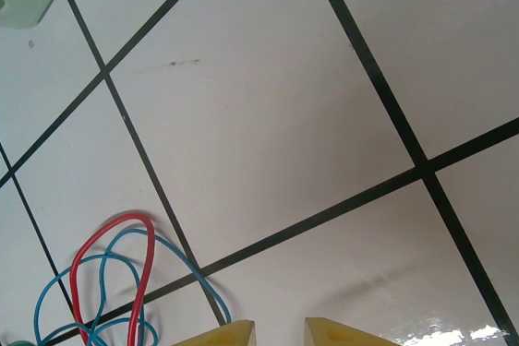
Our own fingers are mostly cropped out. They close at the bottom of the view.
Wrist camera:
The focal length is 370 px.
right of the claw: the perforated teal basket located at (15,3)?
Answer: Nope.
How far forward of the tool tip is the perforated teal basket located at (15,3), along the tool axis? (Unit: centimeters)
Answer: About 11.2 cm, forward only.
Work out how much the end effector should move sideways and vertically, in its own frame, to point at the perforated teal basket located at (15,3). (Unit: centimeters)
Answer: Move 11.5 cm to the left and 8.0 cm up.
